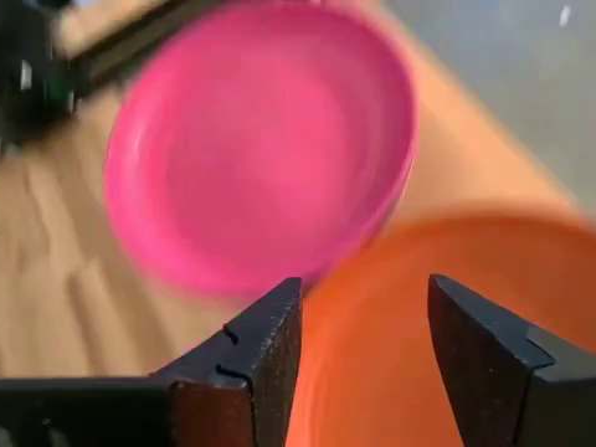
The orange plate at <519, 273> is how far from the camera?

That's 7 inches.

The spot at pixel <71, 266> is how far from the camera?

That's 19 inches.

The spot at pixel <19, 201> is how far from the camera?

That's 21 inches.

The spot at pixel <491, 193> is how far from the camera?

That's 9 inches.

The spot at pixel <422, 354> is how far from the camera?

That's 7 inches.

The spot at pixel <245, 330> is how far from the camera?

That's 3 inches.

